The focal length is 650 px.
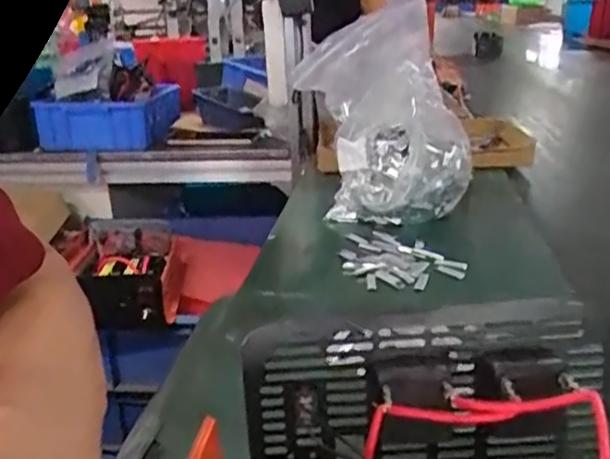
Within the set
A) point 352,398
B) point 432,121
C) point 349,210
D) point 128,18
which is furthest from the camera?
point 128,18

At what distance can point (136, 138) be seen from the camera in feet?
3.29

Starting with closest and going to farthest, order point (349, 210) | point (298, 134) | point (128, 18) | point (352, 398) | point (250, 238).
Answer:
point (352, 398) < point (349, 210) < point (298, 134) < point (250, 238) < point (128, 18)

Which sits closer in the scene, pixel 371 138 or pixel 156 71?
pixel 371 138

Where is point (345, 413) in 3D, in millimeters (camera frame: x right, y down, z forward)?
(20, 93, 329)

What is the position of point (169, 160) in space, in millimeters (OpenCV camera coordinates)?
(-216, -110, 1036)

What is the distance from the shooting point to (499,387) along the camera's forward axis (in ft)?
1.00

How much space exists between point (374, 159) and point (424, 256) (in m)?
0.12

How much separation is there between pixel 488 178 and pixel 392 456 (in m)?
0.60

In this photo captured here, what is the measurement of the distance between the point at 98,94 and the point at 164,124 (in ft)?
0.39

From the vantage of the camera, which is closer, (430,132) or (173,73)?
(430,132)

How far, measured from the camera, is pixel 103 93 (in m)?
1.00

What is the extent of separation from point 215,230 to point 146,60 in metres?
0.33

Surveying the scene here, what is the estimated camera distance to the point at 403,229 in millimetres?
706

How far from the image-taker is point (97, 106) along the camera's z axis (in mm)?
971

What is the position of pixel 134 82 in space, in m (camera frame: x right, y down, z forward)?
(-0.291, -0.250, 1.105)

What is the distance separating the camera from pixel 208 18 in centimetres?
202.7

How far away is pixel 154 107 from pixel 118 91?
0.07 meters

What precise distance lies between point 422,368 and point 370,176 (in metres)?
0.36

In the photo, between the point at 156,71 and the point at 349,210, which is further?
the point at 156,71

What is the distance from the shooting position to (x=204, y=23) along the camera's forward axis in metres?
2.04

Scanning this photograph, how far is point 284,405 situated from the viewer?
327 millimetres

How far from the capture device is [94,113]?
0.97 meters
